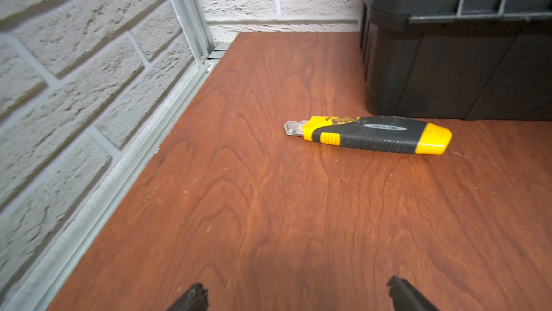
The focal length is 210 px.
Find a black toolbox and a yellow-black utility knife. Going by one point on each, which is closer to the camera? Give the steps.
Black toolbox: at (480, 51), depth ≈ 16.9 cm
Yellow-black utility knife: at (368, 134), depth ≈ 20.2 cm
Compare the depths: 16.9 < 20.2
Answer: black toolbox
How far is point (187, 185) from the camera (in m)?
0.208
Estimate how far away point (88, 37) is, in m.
0.240
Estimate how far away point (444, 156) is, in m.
0.204
